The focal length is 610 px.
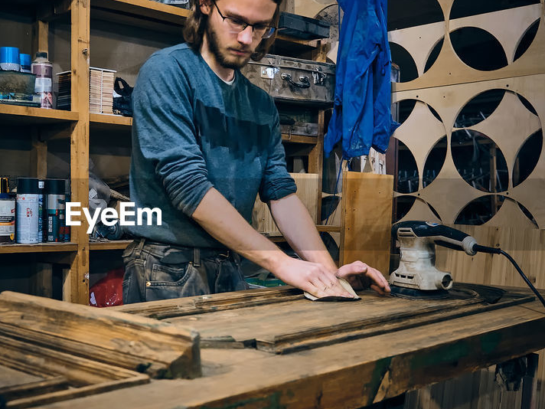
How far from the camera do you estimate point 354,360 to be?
90cm

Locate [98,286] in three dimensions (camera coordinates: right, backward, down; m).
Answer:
(-0.74, -2.53, 0.35)

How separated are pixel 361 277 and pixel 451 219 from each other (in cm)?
144

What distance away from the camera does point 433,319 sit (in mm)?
1273

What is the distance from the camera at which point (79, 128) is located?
2269 millimetres

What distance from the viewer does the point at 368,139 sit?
2953 mm

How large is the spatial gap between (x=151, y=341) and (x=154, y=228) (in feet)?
2.44

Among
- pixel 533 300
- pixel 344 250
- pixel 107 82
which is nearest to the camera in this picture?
pixel 533 300

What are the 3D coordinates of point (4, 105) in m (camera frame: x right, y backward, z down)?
(-0.95, -2.08, -0.35)

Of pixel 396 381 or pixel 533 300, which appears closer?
pixel 396 381

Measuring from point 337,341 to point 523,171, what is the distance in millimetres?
8600

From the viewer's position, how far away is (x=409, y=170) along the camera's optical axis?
825cm

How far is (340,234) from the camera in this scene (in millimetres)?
3091

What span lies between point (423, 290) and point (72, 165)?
136 cm

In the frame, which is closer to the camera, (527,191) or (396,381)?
(396,381)

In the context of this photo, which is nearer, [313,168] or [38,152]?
[38,152]

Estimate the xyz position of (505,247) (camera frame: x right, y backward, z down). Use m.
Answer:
(0.92, -2.61, 0.18)

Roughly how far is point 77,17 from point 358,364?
74.7 inches

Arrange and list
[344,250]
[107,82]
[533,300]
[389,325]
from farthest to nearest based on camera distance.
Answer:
[344,250] → [107,82] → [533,300] → [389,325]

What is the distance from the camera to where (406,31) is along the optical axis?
10.2 feet

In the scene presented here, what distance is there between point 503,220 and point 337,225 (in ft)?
2.49

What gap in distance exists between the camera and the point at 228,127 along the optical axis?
65.7 inches

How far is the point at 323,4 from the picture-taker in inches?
131
